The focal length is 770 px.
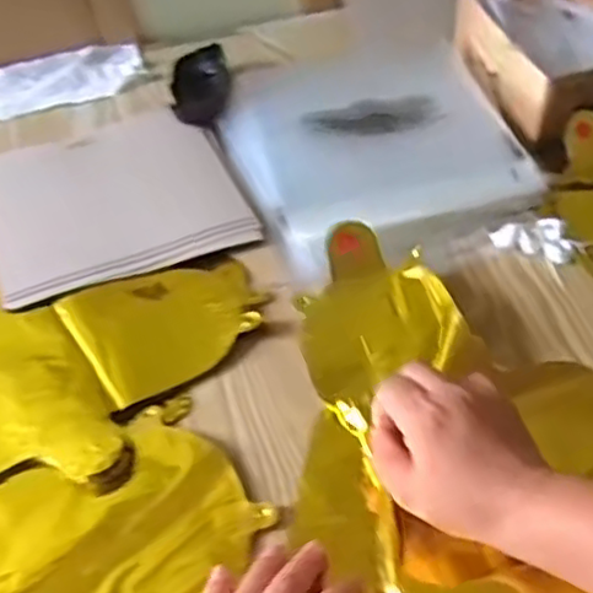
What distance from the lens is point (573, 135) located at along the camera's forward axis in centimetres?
65.3

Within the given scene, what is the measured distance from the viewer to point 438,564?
1.395 ft

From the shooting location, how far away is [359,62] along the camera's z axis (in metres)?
0.777

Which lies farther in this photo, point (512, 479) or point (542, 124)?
point (542, 124)

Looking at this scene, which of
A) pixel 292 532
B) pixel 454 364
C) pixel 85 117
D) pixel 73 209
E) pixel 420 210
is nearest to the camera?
pixel 292 532

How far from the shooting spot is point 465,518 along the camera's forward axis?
15.47 inches

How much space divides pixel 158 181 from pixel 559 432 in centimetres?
40.1

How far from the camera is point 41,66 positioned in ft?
2.663

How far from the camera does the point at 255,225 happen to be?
2.042ft

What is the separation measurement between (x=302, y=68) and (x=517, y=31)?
0.206 meters

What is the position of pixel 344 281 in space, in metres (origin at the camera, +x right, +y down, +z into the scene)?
(0.036, -0.010, 0.566)

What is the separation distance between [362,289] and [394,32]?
1.169 feet

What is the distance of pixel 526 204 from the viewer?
23.73 inches

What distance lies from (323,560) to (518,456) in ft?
0.399

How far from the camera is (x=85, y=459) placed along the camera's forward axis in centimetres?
47.0

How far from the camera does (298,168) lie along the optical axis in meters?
0.647

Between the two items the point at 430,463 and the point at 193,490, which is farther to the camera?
the point at 193,490

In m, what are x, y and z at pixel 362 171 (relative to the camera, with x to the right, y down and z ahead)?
(0.055, -0.102, 0.644)

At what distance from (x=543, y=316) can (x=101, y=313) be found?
1.048 ft

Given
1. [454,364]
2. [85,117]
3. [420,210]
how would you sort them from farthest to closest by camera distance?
[85,117] > [420,210] > [454,364]

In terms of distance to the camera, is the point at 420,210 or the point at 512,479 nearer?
the point at 512,479

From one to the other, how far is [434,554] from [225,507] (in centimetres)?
12.5

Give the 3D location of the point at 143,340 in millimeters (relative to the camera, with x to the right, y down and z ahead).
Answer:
(-107, 32, 552)
